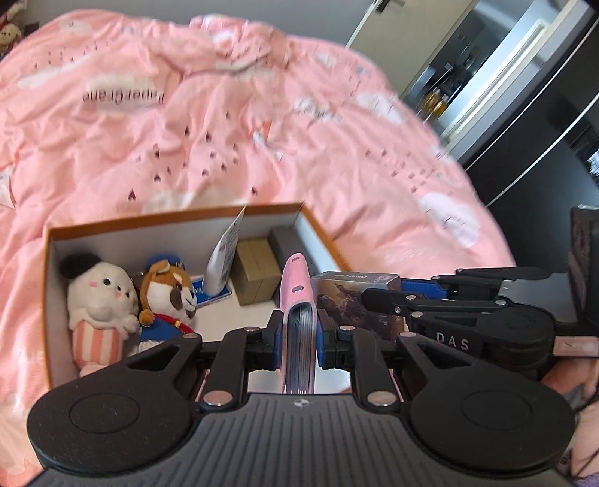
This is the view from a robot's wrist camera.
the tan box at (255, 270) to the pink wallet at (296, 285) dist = 0.18 m
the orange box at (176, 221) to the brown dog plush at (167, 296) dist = 0.08 m
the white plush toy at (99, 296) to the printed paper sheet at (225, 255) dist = 0.14 m
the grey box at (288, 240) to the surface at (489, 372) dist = 0.30 m
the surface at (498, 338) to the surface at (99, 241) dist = 0.32 m
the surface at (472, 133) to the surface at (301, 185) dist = 1.93 m
